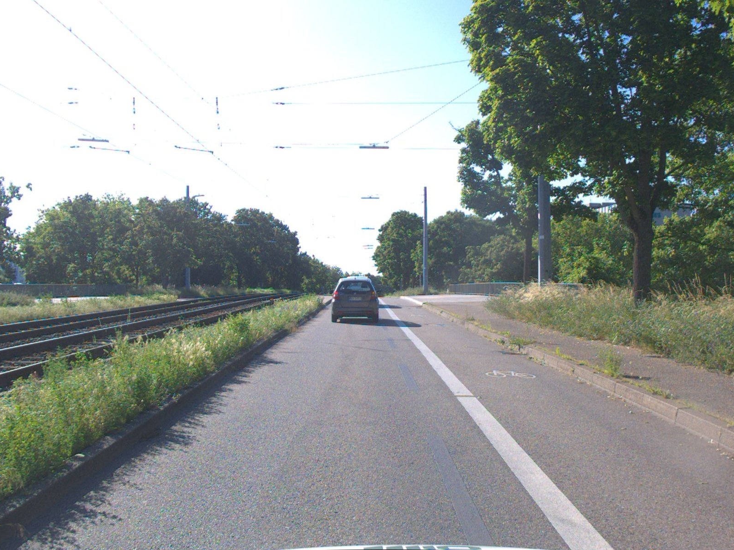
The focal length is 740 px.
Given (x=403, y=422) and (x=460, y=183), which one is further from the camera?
(x=460, y=183)

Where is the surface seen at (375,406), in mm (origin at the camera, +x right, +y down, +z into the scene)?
(104, 1497, 8821)

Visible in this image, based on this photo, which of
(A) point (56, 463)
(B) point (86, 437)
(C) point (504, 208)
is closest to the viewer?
(A) point (56, 463)

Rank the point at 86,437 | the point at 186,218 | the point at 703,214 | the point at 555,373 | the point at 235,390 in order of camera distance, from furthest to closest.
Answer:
the point at 186,218 > the point at 703,214 > the point at 555,373 > the point at 235,390 > the point at 86,437

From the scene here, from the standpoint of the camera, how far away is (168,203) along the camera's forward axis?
70.3 m

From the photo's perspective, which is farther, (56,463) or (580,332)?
(580,332)

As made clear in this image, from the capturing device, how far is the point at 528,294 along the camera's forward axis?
24004mm

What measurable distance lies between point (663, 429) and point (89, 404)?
5.68 m

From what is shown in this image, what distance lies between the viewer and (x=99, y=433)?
21.0 feet

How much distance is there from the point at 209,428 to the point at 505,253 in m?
62.3

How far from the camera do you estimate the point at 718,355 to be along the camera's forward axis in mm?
10862

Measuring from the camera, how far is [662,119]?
16825 mm

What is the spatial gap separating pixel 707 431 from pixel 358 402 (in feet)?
12.9

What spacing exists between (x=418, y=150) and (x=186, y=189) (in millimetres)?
55672

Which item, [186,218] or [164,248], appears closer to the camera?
[164,248]

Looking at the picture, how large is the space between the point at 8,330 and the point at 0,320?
1.89 meters

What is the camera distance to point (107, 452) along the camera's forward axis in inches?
240

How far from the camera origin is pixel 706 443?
23.5ft

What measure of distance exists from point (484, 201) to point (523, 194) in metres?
2.29

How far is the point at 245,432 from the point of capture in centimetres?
744

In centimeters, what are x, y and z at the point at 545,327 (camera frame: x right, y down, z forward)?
(509, 143, 2101)

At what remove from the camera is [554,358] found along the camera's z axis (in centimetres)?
1347

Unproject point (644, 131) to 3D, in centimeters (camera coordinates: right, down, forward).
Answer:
(652, -322, 1724)
